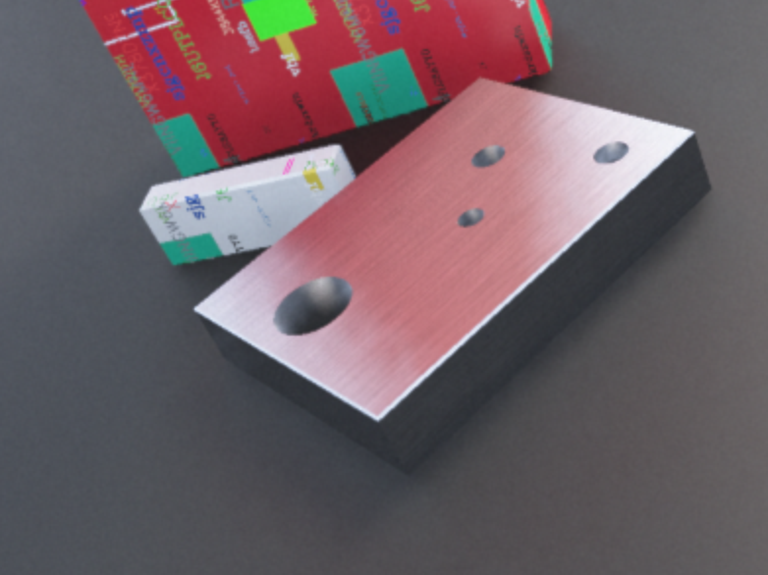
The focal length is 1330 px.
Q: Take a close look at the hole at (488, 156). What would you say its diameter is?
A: 1 centimetre
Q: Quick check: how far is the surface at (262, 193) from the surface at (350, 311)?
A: 7 centimetres
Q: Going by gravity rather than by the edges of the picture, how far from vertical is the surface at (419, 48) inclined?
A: 0 degrees
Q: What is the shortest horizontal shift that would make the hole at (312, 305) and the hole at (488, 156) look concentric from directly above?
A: 6 centimetres
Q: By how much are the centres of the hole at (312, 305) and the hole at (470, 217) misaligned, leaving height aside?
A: 4 centimetres
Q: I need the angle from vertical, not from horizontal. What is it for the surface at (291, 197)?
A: 0 degrees
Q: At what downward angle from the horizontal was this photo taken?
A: 34 degrees
